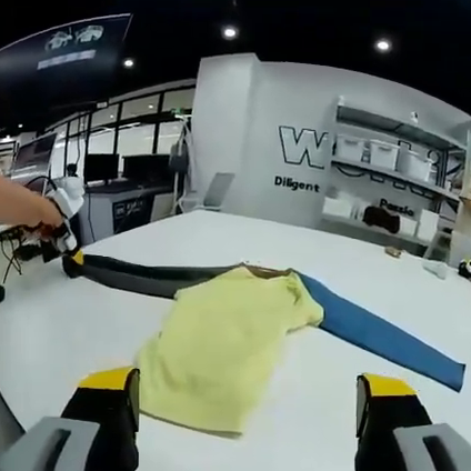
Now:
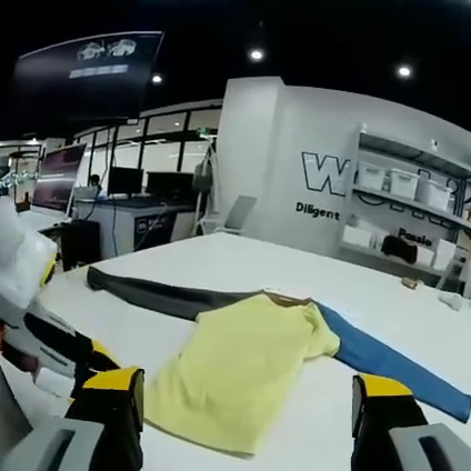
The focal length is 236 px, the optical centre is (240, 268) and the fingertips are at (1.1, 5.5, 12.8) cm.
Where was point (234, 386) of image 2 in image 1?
[217, 363]
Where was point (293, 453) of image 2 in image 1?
[283, 430]
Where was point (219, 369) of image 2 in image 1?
[200, 346]
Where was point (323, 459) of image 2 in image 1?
[315, 433]
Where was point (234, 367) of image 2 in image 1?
[216, 343]
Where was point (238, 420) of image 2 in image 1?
[222, 398]
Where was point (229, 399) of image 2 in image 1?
[212, 377]
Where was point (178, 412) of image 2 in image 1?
[160, 394]
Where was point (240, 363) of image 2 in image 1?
[221, 339]
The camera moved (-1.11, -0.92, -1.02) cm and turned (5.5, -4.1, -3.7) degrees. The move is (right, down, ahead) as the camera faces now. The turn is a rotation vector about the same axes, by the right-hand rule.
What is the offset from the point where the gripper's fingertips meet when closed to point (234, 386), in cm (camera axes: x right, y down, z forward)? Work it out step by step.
Same point in image 1: (217, 363)
Lens distortion: too large to triangulate
Estimated depth: about 27.5 cm
Right of the camera: about -0.7 cm
Down from the camera: about 15.0 cm
From the fingertips = (right, down, depth) - fingertips = (-0.7, 15.0, 27.5) - (1.1, 5.5, 12.8) = (-1.8, 9.5, 14.7) cm
Would closing now pinch that exact spot? no
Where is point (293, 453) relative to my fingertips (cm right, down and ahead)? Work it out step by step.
Same point in image 1: (283, 430)
Lens distortion: too large to triangulate
Estimated depth: about 19.2 cm
Right of the camera: about 5.8 cm
Down from the camera: about 20.1 cm
From the fingertips = (right, down, depth) - fingertips = (5.8, 20.1, 19.2) - (1.1, 5.5, 12.8) = (4.7, 14.6, 6.4) cm
Would closing now pinch that exact spot? no
